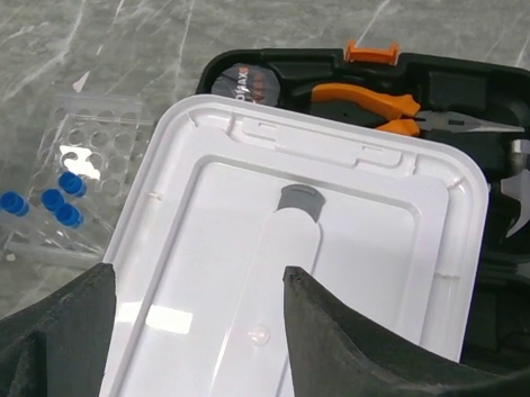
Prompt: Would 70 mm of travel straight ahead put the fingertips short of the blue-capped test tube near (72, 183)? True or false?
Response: True.

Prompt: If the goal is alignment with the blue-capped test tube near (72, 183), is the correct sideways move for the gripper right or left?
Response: Left.

